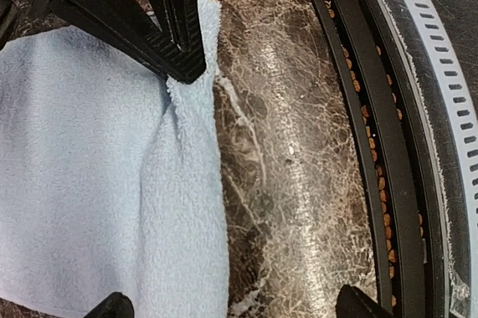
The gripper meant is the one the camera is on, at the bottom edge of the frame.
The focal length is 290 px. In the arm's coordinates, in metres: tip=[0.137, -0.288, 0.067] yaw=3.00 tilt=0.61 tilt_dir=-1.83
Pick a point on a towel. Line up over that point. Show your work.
Towel: pixel (95, 192)
Where the gripper would land: (229, 284)
Gap right in the image ≈ -0.071 m
Gap up in the image ≈ 0.045 m
Image right, in the arm's axes = (cos(yaw), sin(yaw)) = (cos(3.00), sin(3.00)) = (-0.990, 0.141)
Image up, in the arm's axes = (-sin(yaw), cos(yaw)) = (-0.141, -0.990)
Move = gap right · image right + gap up · image up = -0.071 · (-0.990, 0.141) + 0.045 · (-0.141, -0.990) = (0.064, -0.055) m
Goal = tip + move = (0.137, -0.288) + (0.064, -0.055) = (0.201, -0.343) m
Distance to move = √(0.064² + (-0.055)²) = 0.084 m
Already lined up (within 0.02 m)? 0.084 ≥ 0.02, so no
